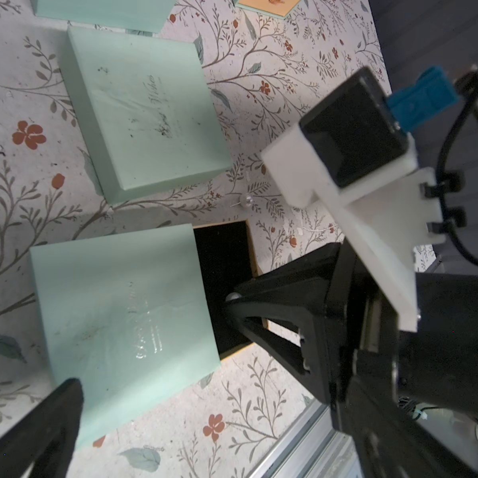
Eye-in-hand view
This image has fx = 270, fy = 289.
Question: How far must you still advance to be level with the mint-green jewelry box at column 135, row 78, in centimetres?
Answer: 13.3 cm.

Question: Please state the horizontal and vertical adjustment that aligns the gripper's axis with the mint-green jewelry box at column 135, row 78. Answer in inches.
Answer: Left 1.9 in / up 3.8 in.

